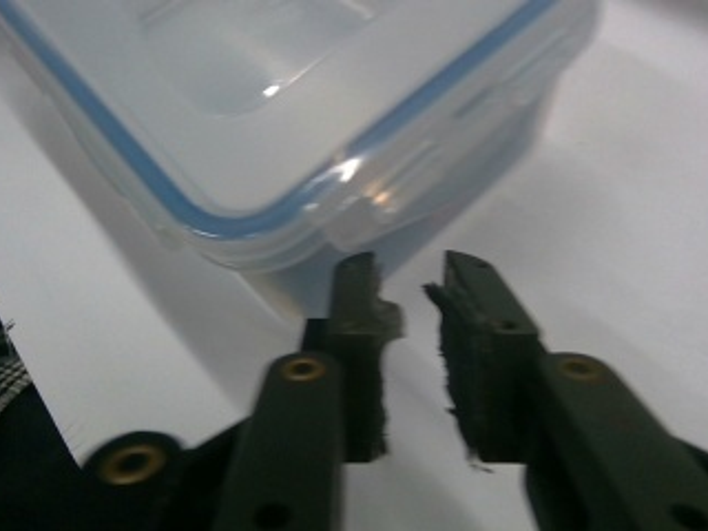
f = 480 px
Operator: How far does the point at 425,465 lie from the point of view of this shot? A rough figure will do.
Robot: Roughly 0.13 m.
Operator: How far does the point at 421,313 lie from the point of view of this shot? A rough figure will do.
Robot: Roughly 0.14 m.
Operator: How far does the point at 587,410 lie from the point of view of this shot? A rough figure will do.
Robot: Roughly 0.06 m.
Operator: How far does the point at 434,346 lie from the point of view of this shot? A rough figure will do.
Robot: Roughly 0.14 m.
